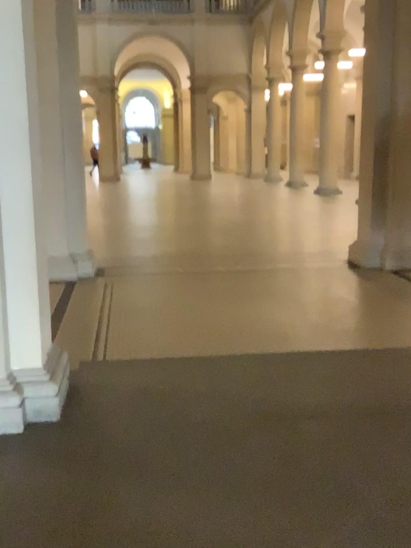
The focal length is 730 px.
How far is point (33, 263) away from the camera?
4258mm

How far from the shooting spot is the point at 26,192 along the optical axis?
13.5 ft

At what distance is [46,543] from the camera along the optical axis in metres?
2.85

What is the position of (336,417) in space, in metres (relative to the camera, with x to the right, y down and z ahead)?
(0.75, 0.81, 4.14)

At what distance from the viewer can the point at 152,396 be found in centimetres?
449

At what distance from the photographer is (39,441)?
3.84 meters

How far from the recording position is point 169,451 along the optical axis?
12.2 ft

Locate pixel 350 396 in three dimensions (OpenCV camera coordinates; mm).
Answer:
(889, 751, 4456)

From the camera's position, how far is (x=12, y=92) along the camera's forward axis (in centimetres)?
391

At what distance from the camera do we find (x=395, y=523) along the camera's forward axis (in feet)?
9.77

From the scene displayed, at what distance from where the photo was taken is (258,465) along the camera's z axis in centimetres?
354
